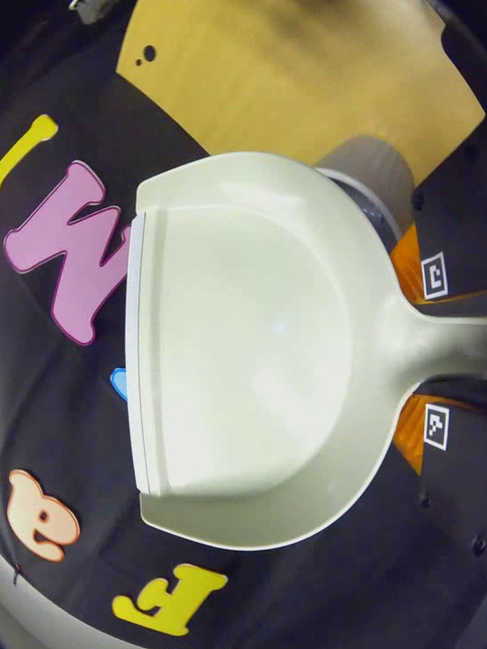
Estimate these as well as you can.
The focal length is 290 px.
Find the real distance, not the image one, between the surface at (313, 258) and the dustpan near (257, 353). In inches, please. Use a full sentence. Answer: Measured in 3D, the distance from the surface at (313, 258) to the dustpan near (257, 353) is 2.6 inches.
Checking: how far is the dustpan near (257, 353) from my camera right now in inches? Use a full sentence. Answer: The camera sees the dustpan near (257, 353) at a depth of 6.2 inches.
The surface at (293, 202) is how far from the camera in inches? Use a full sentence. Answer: Looking through the camera, the surface at (293, 202) is about 5.7 inches away.
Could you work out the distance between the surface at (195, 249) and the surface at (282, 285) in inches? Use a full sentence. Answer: Measured point to point, the surface at (195, 249) and the surface at (282, 285) are 2.4 inches apart.
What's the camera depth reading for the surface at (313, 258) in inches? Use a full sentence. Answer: The camera is separated from the surface at (313, 258) by 6.1 inches.
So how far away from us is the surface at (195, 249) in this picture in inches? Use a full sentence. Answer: The depth of the surface at (195, 249) is 6.4 inches.
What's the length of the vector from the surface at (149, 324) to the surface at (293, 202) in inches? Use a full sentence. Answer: Going straight from the surface at (149, 324) to the surface at (293, 202) covers 4.5 inches.
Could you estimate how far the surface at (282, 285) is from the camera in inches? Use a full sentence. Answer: The estimated depth of the surface at (282, 285) from the camera is 6.2 inches.
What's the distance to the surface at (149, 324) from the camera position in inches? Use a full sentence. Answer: The camera depth at the surface at (149, 324) is 6.2 inches.
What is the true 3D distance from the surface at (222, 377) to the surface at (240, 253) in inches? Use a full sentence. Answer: The distance from the surface at (222, 377) to the surface at (240, 253) is 2.8 inches.
